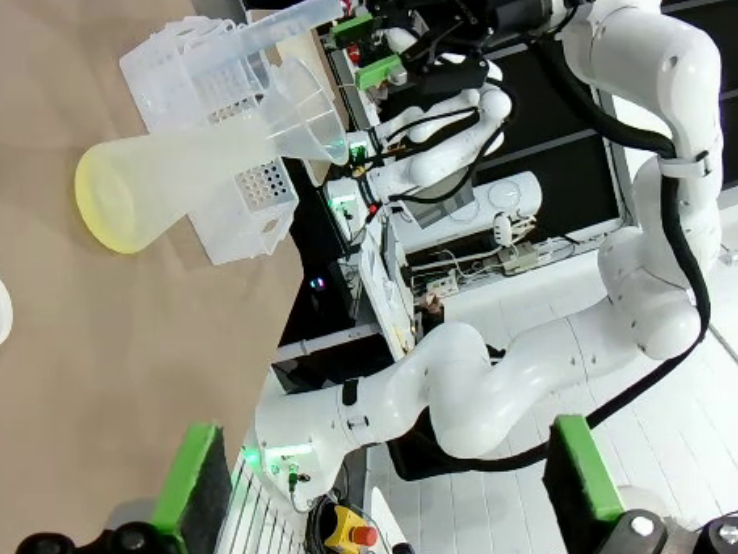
What's the depth to the flask at pixel x=183, y=181?
[A] 40in
[B] 18in
Answer: B
Which is closest to the camera between point x=511, y=524 and point x=462, y=10?
[A] point x=511, y=524
[B] point x=462, y=10
Answer: B
Checking: how far is point x=423, y=396 from my camera right now?
[A] 144in
[B] 36in
[C] 72in
[D] 18in
Answer: B
Let me know the depth of point x=357, y=435.
[A] 10in
[B] 19in
[C] 36in
[D] 67in
Answer: C
the camera and point x=398, y=541 less than 80in apart?
[A] Yes
[B] No
Answer: A
Depth to point x=669, y=462, please.
[A] 68in
[B] 109in
Answer: B
Judging from the image, how far is point x=357, y=435 from the flask at pixel x=183, y=181?
[A] 14in
[B] 23in
[C] 9in
[D] 37in
Answer: B
